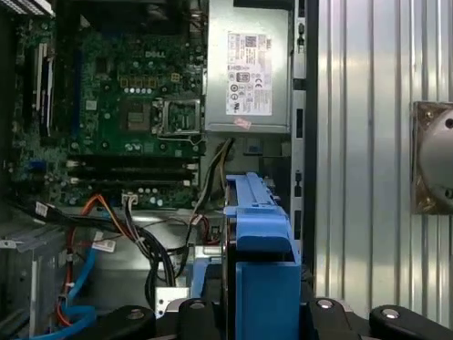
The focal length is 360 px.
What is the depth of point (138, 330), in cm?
10.3
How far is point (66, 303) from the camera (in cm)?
39.5
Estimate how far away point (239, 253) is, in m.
0.12
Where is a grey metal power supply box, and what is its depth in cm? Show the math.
Pixel: (251, 28)
Edges: (246, 132), (249, 7)
Apparent size = √((249 - 246)² + (132 - 7)²) = 125 px
Real size ≈ 11.9 cm
Depth = focal length × real size / apparent size = 360 × 11.9 / 125 = 34.3 cm
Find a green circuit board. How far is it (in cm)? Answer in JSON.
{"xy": [107, 93], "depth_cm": 47.3}
